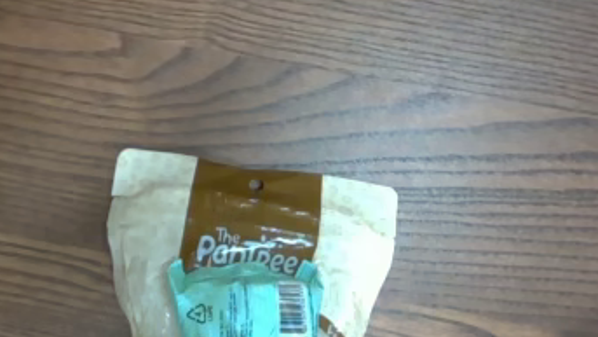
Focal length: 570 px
Prompt: Is the spot at pixel (473, 159) nearer to the point the photo was taken from than the spot at pixel (302, 330)? Return a boolean.
Response: false

Prompt: Is the brown pouch at (204, 213) less than 0.1 m from the camera? Return a boolean.
Response: false

Prompt: depth from camera for the spot at pixel (469, 154)
Response: Roughly 0.325 m.

Prompt: Guess how far the spot at pixel (51, 91) is from the lens.
Response: I'd say 0.308 m.

Prompt: Given 0.2 m, is the spot at pixel (332, 145) nearer the camera than that? Return a boolean.
Response: false

Prompt: Distance between the brown pouch at (204, 213) and the spot at pixel (557, 184) please
Response: Around 0.195 m.

